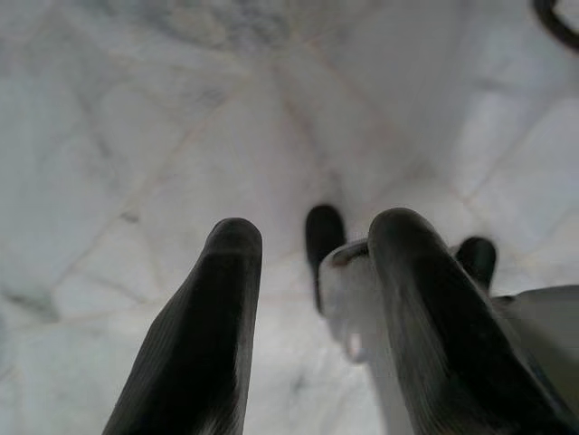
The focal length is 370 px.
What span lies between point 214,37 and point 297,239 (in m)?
0.369

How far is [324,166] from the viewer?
620 millimetres

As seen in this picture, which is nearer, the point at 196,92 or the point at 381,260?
the point at 381,260

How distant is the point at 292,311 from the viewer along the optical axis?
25.34 inches

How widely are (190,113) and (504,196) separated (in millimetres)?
550

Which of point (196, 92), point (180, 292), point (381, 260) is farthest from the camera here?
point (196, 92)

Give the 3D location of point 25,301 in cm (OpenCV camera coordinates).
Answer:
(-48.4, 15.3, 66.3)

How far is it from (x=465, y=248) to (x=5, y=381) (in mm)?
867

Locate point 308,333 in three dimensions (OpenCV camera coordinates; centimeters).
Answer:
(2.9, 20.6, 64.7)

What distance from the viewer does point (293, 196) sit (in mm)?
626

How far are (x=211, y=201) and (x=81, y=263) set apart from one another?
0.260 m

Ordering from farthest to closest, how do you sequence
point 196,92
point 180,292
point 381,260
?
point 196,92
point 381,260
point 180,292

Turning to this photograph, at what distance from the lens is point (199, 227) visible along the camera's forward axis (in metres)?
0.637

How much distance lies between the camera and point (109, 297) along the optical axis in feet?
2.151

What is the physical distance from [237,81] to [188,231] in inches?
10.61

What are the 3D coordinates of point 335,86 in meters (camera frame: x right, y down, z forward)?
(0.072, -0.220, 0.620)

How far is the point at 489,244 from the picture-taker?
61.9 cm

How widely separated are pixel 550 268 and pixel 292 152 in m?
0.487

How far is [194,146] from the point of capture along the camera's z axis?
623 mm

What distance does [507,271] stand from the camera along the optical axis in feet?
2.075

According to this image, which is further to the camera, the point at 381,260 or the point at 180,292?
the point at 381,260

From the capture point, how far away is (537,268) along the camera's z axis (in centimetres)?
63.1

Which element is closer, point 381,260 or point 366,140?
point 381,260
